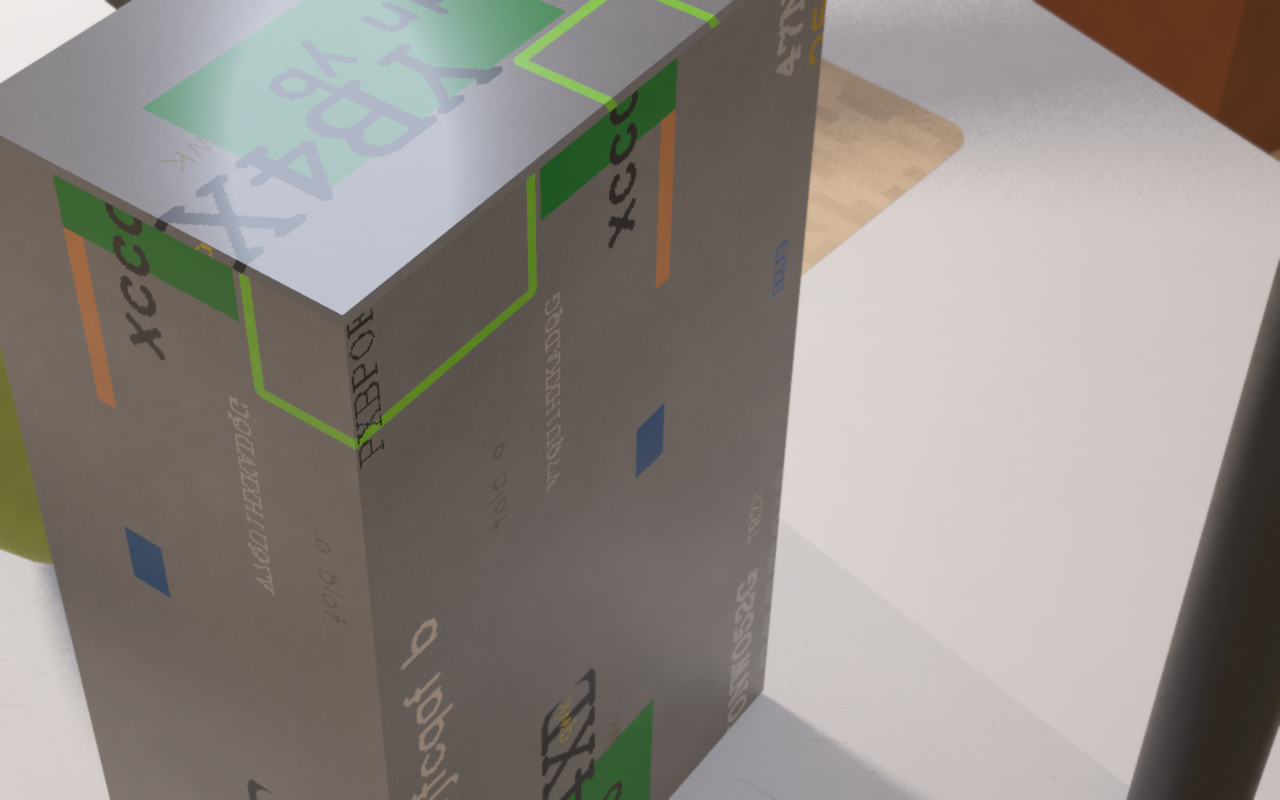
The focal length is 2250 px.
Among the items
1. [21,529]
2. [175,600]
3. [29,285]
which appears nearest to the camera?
[29,285]

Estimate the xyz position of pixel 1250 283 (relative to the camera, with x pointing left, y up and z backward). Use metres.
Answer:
(-0.252, 0.048, -0.929)

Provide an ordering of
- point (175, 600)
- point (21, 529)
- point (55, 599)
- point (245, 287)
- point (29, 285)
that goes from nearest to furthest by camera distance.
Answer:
point (245, 287) < point (29, 285) < point (175, 600) < point (21, 529) < point (55, 599)

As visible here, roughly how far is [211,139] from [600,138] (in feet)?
0.151

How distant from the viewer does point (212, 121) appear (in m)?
0.264

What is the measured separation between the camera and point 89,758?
396mm

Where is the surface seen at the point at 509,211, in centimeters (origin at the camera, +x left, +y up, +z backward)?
(1.5, 2.2, -25.9)

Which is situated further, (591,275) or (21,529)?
(21,529)

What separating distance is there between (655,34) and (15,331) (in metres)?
0.090

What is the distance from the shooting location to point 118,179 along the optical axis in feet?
0.841

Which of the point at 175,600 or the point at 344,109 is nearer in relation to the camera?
the point at 344,109

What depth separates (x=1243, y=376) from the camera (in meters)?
0.888

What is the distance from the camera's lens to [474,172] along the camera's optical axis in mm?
258

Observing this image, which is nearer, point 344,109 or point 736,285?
point 344,109

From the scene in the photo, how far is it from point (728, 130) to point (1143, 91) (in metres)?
0.766

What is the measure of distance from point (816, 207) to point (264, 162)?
0.712m

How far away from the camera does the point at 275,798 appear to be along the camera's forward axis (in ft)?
1.050

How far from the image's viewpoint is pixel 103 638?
0.324 metres

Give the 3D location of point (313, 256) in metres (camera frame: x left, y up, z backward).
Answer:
(0.036, 0.016, -0.247)

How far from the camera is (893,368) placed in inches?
34.92

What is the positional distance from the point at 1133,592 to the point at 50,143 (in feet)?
1.983

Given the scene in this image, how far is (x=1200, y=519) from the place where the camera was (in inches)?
32.71

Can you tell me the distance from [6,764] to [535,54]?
188 mm
